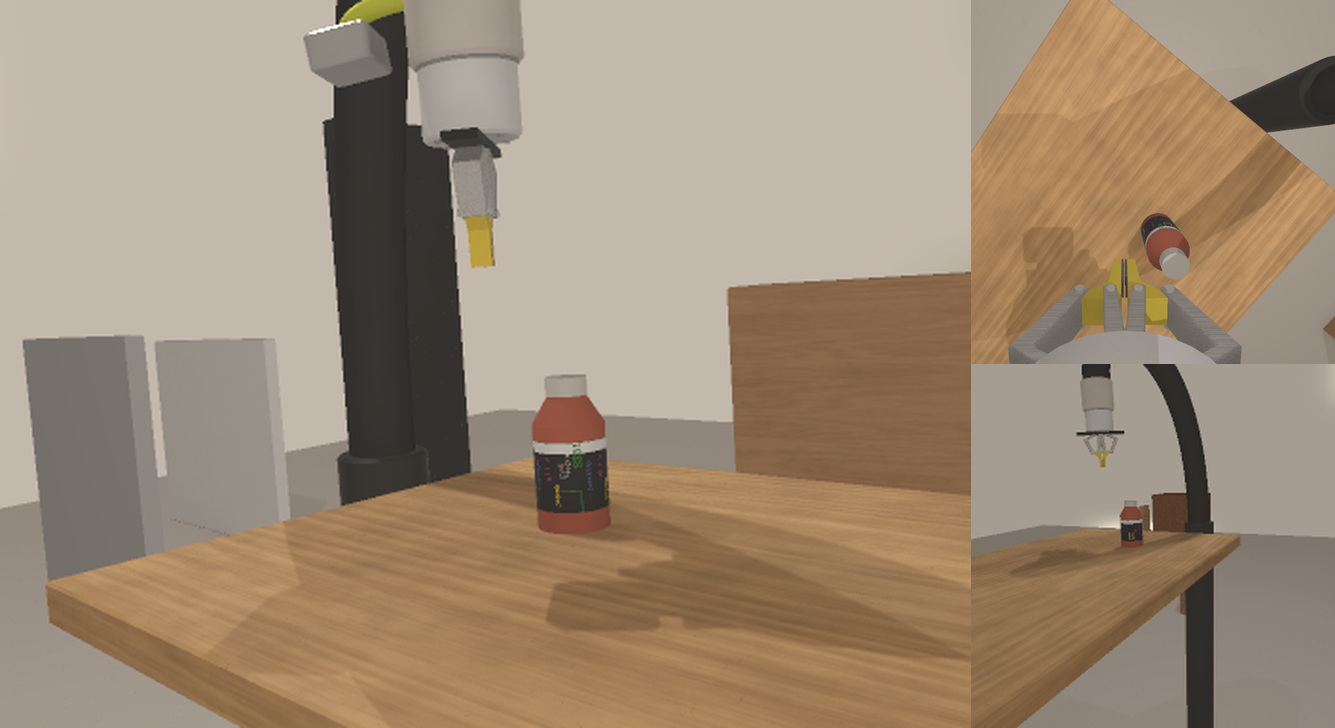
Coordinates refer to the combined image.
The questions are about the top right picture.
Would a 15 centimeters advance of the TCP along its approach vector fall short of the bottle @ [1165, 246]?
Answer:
No.
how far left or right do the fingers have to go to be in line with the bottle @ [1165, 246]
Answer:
1.8 inches to the right.
